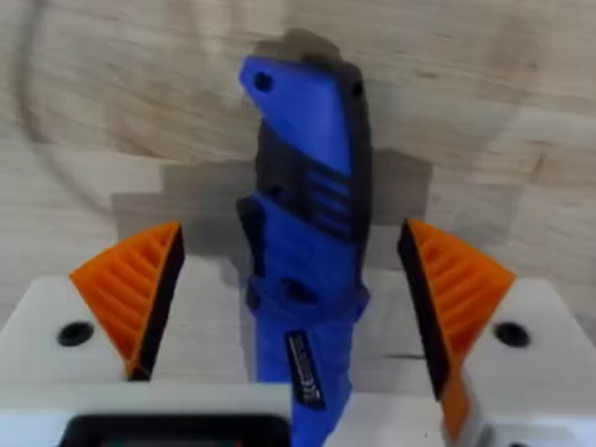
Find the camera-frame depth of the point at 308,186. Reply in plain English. It's 16.7 cm away.
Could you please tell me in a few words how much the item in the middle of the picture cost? Can't tell from the photo.
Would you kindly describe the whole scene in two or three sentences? A blue and black handheld tool with a small dark label lies on a light wooden surface. On either side of it is an orange, ribbed gripper finger with a black inner face, attached to white parts. The picture is a little blurry, and soft shadows fall across the wood.
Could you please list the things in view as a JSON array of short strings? ["blue and black handheld tool", "orange and black gripper fingers", "white gripper parts", "light wooden surface"]
